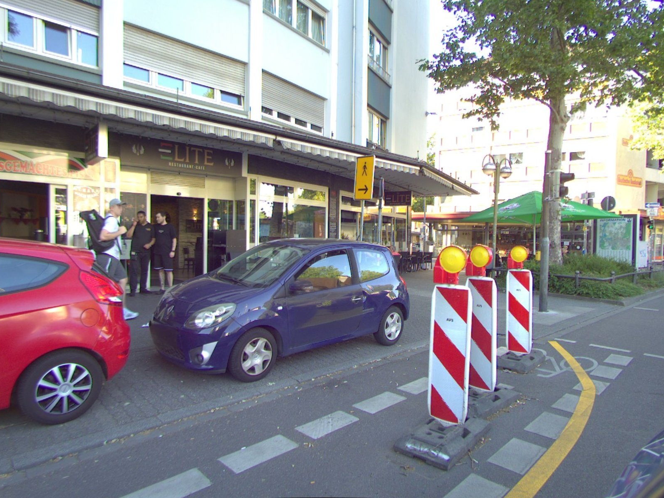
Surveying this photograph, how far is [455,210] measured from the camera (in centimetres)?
3249

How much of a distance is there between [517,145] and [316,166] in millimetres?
24772

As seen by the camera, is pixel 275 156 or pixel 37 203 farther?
pixel 37 203

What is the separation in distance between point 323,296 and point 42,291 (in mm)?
2828

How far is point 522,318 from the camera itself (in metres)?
7.95

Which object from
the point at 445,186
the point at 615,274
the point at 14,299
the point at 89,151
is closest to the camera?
the point at 14,299

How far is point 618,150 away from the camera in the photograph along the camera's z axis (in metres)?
29.2

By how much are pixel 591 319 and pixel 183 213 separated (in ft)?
45.4

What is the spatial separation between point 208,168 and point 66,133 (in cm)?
306

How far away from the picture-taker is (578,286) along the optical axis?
10928 millimetres

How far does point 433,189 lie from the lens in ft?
65.2

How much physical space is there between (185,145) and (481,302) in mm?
7887

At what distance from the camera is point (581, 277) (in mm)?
10969

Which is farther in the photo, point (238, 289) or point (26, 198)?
point (26, 198)

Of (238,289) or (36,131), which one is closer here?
(238,289)

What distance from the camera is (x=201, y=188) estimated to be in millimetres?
10767

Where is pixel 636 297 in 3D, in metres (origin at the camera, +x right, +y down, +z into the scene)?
(7.66, 1.17, 10.54)

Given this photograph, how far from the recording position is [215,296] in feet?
14.4

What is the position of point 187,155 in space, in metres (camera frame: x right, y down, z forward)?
(-3.45, -2.15, 9.76)

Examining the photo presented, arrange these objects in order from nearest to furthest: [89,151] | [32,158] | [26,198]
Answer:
[32,158], [89,151], [26,198]

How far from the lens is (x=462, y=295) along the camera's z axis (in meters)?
10.8

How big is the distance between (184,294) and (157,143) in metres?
5.86

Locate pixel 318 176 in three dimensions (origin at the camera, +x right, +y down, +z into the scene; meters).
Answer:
(-0.43, -2.24, 13.25)
